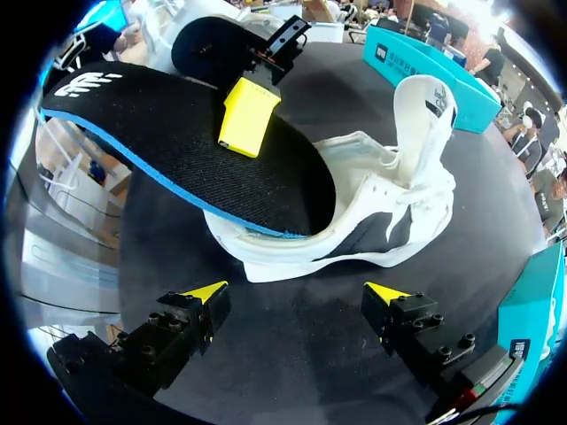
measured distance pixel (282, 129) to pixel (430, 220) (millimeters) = 172
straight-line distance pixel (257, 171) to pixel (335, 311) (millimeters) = 171
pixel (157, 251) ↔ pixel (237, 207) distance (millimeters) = 229
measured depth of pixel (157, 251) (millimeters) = 210
